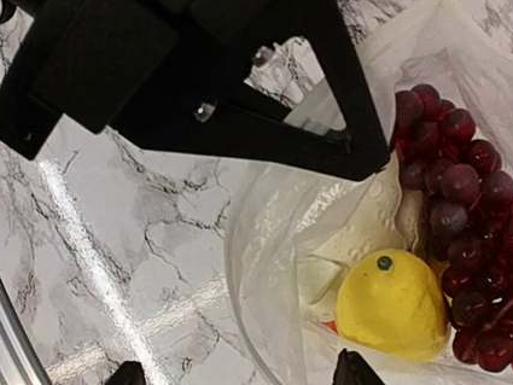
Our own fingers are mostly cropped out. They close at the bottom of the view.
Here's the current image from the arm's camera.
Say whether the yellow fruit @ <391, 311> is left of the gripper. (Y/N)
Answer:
N
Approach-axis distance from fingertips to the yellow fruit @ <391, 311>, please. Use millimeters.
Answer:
64 millimeters
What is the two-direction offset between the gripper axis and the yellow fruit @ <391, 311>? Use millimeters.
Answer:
right: 72 millimeters / down: 45 millimeters
